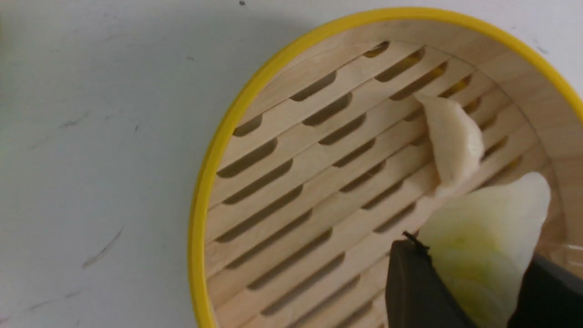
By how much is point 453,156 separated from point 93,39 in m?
0.20

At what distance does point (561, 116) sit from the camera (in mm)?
215

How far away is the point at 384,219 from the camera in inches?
8.97

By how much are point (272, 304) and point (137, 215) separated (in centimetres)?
8.7

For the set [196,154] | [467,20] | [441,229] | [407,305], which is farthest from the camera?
[196,154]

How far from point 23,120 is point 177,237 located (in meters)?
0.10

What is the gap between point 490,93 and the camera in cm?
23.1

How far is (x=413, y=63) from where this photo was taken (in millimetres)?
239

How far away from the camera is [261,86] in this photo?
0.599 feet

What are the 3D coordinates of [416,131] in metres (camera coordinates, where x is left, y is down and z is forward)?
(-0.070, -0.022, 0.237)

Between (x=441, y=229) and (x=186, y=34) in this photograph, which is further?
(x=186, y=34)

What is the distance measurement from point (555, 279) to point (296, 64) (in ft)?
0.53

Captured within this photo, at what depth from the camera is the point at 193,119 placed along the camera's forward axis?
0.777 ft

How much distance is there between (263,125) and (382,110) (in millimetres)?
69

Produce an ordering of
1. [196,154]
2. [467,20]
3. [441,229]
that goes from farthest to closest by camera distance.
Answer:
[196,154] → [467,20] → [441,229]

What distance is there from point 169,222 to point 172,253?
17 millimetres

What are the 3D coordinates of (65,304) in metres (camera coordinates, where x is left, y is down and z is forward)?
(0.117, 0.069, 0.211)

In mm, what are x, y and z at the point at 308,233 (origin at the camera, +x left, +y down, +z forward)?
(-7, 34, 217)

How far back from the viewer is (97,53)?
0.23 metres

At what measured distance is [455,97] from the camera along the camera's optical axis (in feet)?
0.78

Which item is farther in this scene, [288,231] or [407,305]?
[288,231]

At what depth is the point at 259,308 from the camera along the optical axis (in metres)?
0.20

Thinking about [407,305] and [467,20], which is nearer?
[407,305]
